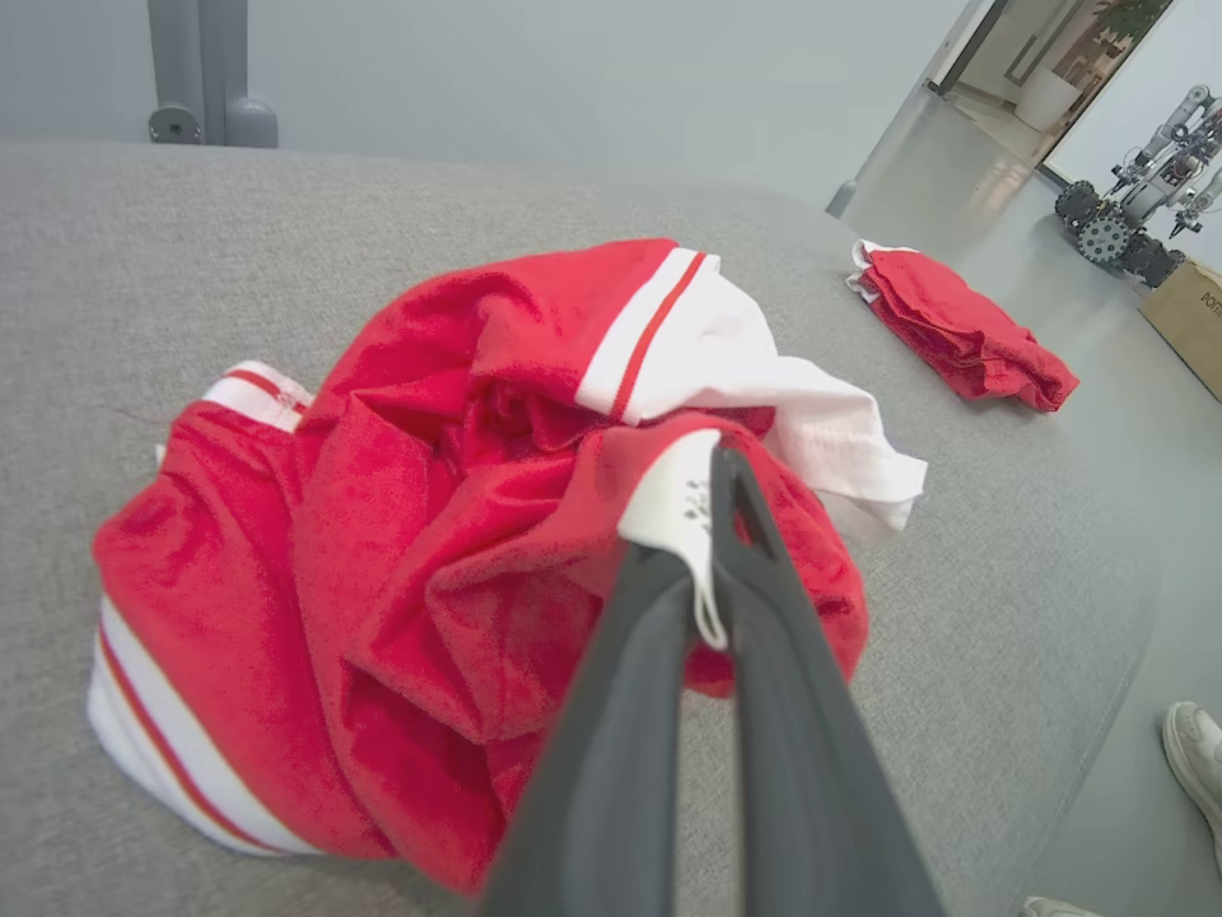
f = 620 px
How long do you think the garment located at column 954, row 326 is in centimetres? Digits only.
=> 19.0
